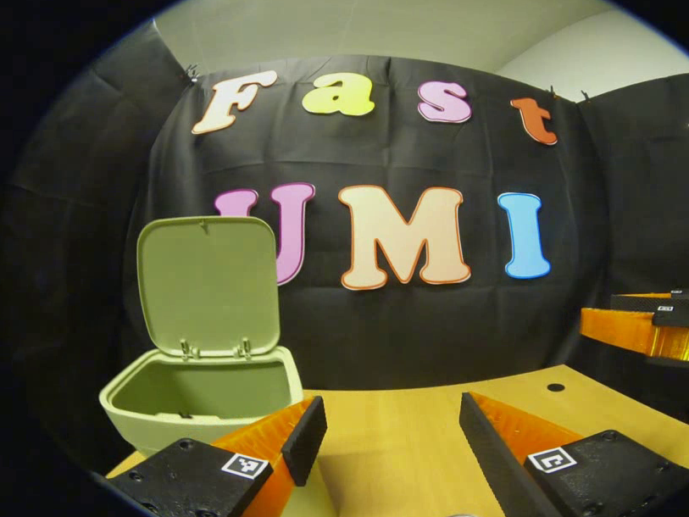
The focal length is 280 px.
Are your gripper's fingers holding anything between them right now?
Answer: No, they're empty
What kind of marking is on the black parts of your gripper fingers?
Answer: Black-and-white square tags
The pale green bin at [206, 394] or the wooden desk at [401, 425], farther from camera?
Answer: wooden desk
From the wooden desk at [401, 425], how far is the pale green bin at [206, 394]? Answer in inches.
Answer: 15.9
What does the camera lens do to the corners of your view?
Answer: Darkens them and curves the scene
